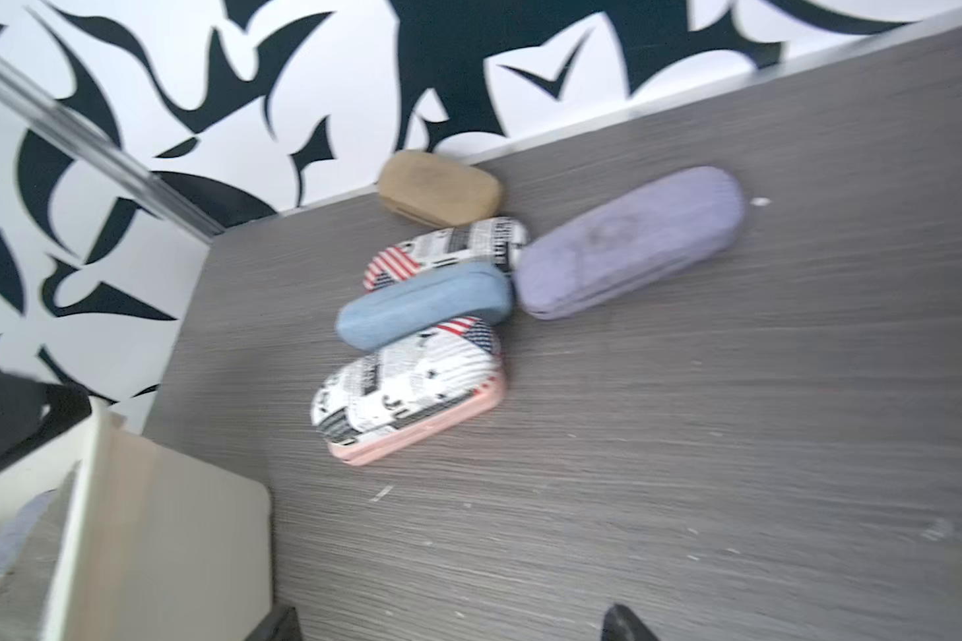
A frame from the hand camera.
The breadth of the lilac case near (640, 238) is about 6.3 cm.
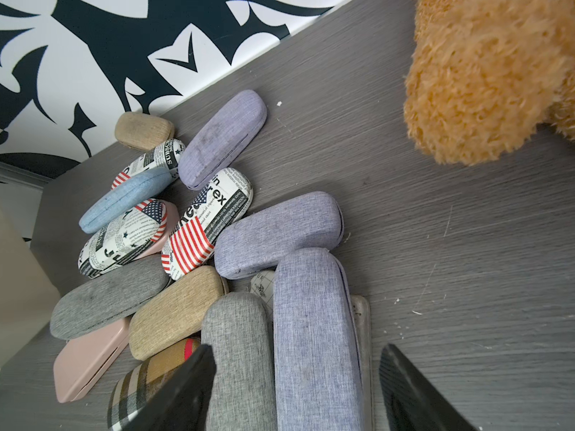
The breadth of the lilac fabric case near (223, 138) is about 5.9 cm.
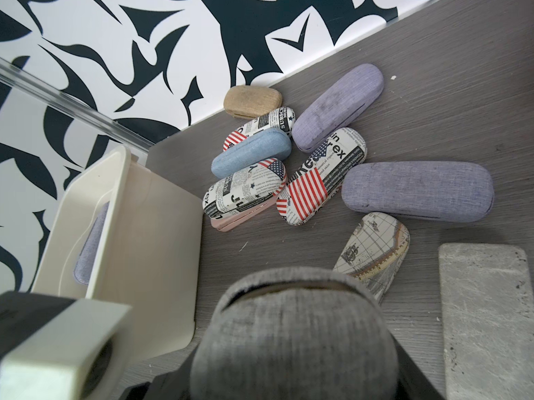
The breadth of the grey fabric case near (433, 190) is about 6.1 cm.
